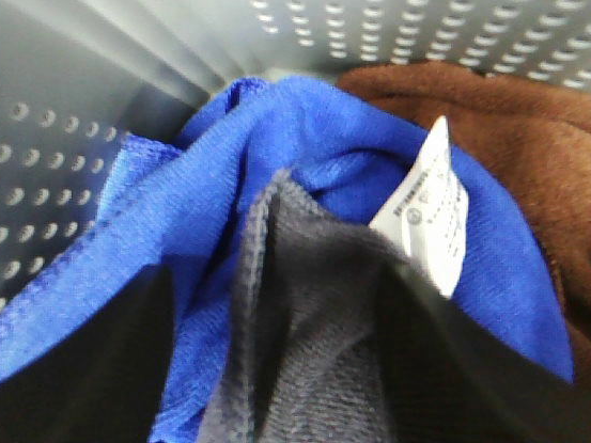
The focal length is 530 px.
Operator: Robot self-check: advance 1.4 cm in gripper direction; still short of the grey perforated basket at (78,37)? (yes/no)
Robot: yes
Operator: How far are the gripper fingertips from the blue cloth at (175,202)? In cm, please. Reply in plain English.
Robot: Close to 4 cm.
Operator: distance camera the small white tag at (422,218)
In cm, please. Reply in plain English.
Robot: Roughly 12 cm from the viewpoint.
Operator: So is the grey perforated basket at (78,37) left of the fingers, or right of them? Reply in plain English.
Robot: That's left.
